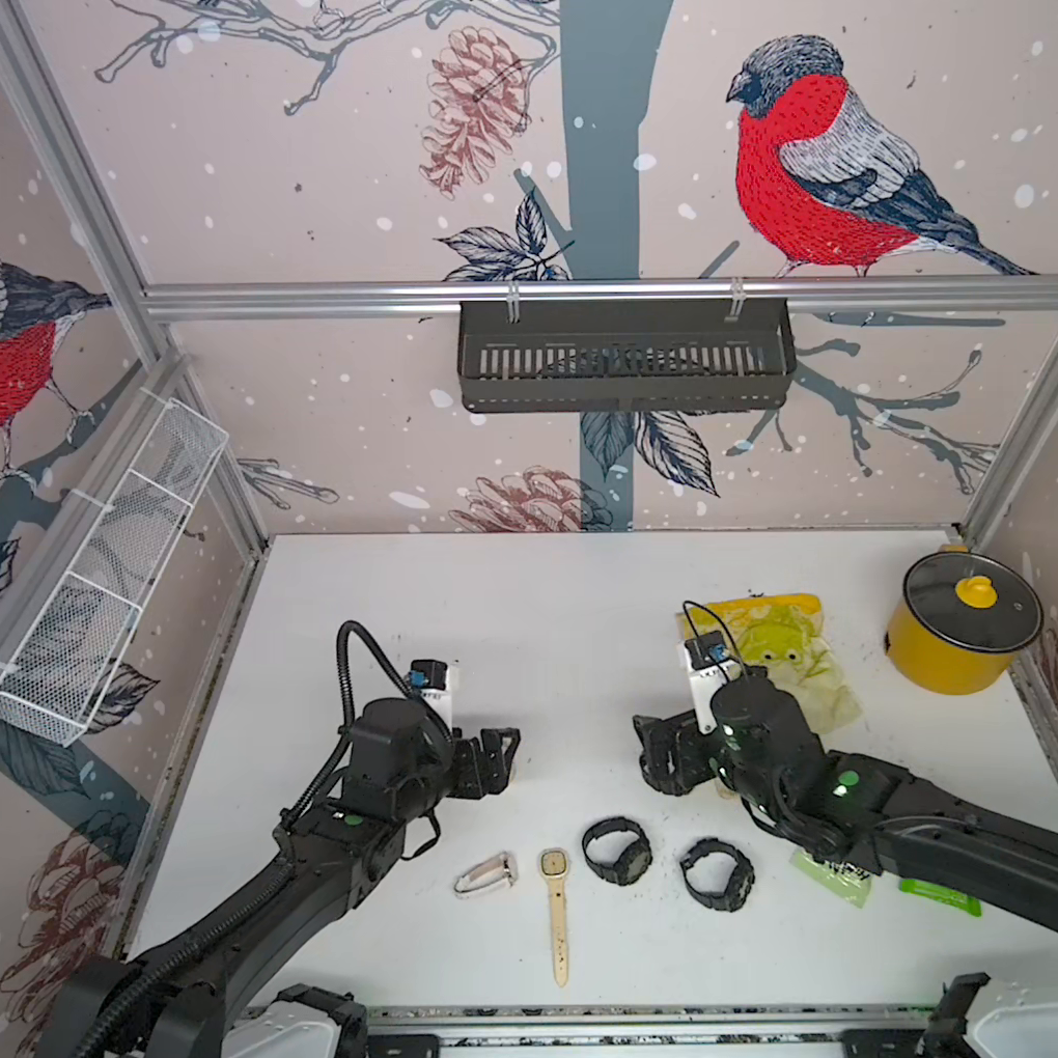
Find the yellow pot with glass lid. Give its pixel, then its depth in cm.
(958, 620), 97.2 cm
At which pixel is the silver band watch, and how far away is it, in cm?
(497, 870), 87.9 cm
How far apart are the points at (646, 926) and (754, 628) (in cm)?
44.9
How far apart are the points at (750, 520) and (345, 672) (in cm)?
79.5
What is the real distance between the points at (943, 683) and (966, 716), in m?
0.05
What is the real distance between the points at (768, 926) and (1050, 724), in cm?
53.8
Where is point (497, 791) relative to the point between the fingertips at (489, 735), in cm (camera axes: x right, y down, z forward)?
1.9, 4.2, -9.0
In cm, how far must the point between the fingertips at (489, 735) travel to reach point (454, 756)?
10.4
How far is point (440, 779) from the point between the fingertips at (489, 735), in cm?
13.2
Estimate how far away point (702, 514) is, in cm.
125.6
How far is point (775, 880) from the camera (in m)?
0.88
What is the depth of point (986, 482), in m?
1.19
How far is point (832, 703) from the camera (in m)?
1.01
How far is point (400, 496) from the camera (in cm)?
122.3
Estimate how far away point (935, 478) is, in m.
1.21
